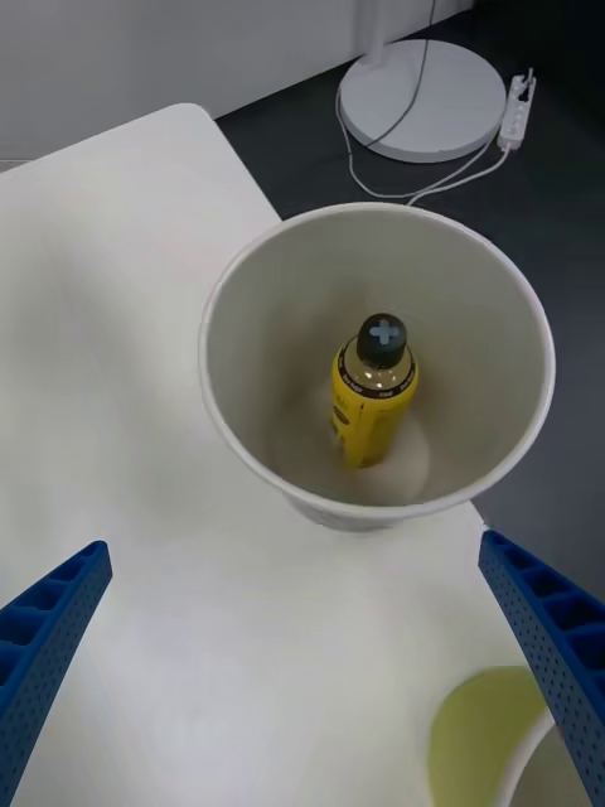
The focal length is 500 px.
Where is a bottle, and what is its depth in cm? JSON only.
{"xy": [372, 380], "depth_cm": 33.4}
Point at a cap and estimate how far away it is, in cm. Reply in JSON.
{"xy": [378, 341], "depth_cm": 31.0}
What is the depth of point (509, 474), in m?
1.21
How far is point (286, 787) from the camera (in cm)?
39.7
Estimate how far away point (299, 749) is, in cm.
40.7
